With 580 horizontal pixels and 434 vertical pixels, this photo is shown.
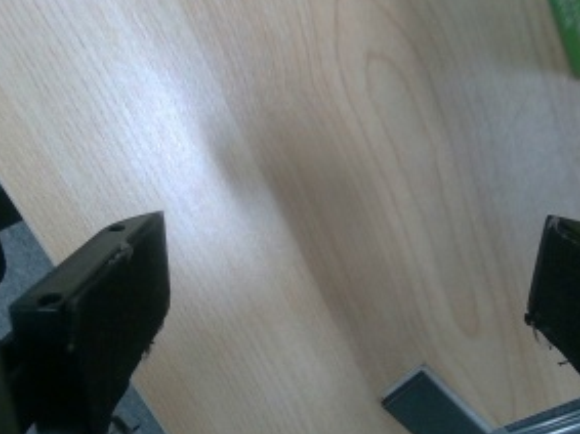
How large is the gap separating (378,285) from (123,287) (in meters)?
0.100

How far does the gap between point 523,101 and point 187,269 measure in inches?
4.87

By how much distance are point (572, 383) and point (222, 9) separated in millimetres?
183

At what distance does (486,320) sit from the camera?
15.9 cm

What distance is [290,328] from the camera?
0.161 meters

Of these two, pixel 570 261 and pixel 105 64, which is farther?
pixel 105 64

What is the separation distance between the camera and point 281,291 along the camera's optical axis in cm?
15.8

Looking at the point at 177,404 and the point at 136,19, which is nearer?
the point at 136,19

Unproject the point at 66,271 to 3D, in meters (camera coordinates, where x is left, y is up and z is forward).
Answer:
(0.035, -0.008, 0.071)

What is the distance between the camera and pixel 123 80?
13.9 centimetres

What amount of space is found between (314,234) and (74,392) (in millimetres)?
97

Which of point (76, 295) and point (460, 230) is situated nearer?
point (76, 295)

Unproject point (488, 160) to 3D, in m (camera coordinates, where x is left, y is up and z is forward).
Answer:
(-0.065, 0.018, 0.143)

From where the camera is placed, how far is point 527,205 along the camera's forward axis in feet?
0.483

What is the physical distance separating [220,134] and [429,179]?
7.0cm

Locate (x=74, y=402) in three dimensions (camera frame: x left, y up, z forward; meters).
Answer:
(0.031, -0.027, 0.065)

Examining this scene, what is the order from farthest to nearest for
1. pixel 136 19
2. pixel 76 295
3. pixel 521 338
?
1. pixel 521 338
2. pixel 136 19
3. pixel 76 295

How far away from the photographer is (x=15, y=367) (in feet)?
0.207

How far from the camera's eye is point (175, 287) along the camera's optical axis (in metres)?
0.158

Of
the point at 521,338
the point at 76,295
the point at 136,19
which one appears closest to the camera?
the point at 76,295

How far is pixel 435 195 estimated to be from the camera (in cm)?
14.7

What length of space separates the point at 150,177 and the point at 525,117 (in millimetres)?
123

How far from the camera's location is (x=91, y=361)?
6.7 centimetres
